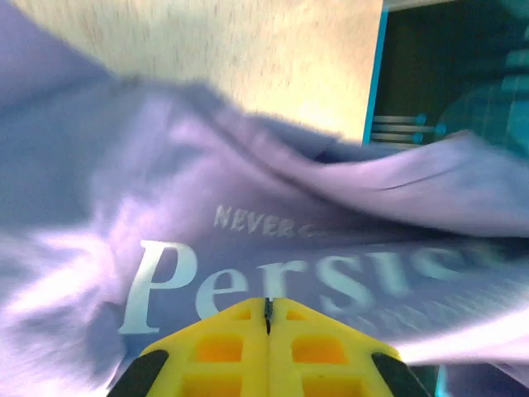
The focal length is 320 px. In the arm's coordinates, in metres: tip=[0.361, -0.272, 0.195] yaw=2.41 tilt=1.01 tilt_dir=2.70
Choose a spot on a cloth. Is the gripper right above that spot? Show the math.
Cloth: pixel (160, 206)
Spot straight below the gripper: (31, 222)
Offset right in the image ≈ 0.079 m
Offset up in the image ≈ -0.006 m, after correcting for the viewing angle (in raw pixels, the point is above the landing spot)
Image right, in the arm's axes = (cos(yaw), sin(yaw)) = (cos(2.41), sin(2.41)) = (-0.744, 0.668)
Image up, in the arm's axes = (-sin(yaw), cos(yaw)) = (-0.668, -0.744)
Move = offset right * image right + offset up * image up = 0.079 * (-0.744, 0.668) + (-0.006) * (-0.668, -0.744) = (-0.055, 0.057) m
New position = tip + move = (0.361, -0.272) + (-0.055, 0.057) = (0.306, -0.215) m
Distance to move = sqrt((-0.055)^2 + 0.057^2) = 0.079 m
Lined up (within 0.02 m)? 0.079 >= 0.02, so no
